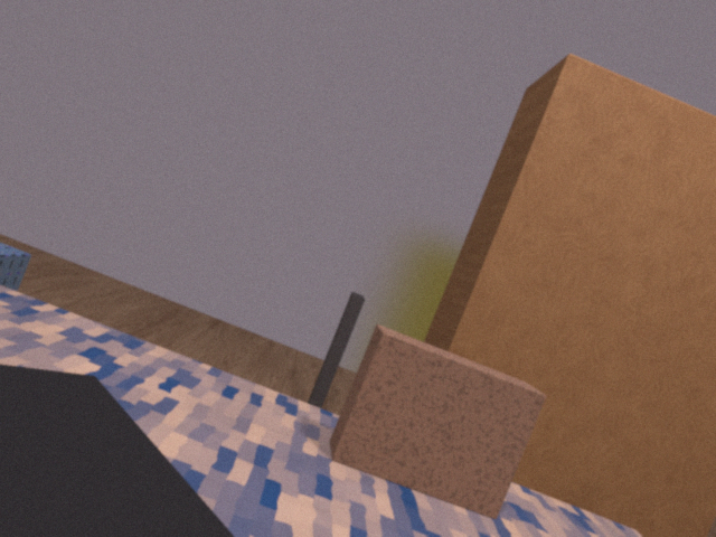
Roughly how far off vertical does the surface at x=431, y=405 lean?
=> 0°.
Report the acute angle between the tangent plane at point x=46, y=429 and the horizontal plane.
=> 0°.
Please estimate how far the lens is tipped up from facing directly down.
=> 89°.
